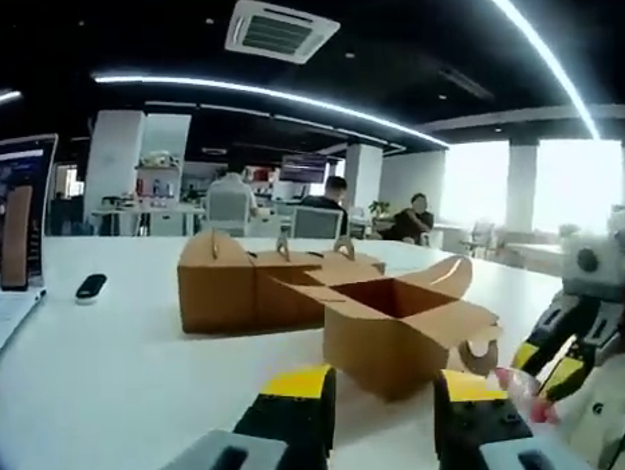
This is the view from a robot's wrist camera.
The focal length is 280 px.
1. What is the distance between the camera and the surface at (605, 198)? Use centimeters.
225.7 cm.
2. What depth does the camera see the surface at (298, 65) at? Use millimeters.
3100 mm.
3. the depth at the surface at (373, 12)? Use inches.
76.5 in.
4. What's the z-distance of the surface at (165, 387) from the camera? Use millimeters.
204 mm.
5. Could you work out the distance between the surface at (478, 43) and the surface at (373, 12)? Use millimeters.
1110 mm.
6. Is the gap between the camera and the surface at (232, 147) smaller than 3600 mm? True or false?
False.
